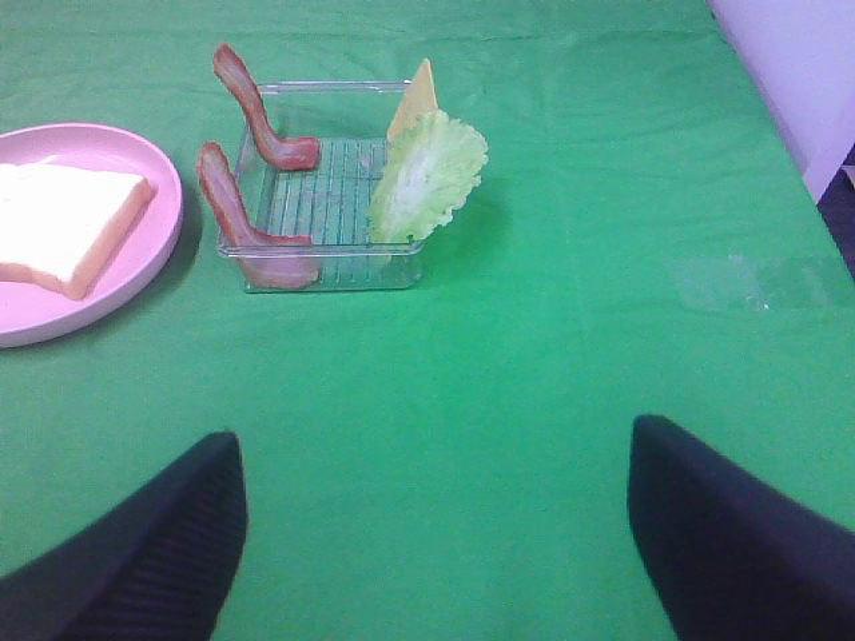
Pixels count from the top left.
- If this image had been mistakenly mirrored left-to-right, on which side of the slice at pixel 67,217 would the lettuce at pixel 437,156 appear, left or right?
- left
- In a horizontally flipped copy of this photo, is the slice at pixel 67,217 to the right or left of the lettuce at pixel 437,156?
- right
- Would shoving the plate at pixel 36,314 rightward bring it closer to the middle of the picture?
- yes
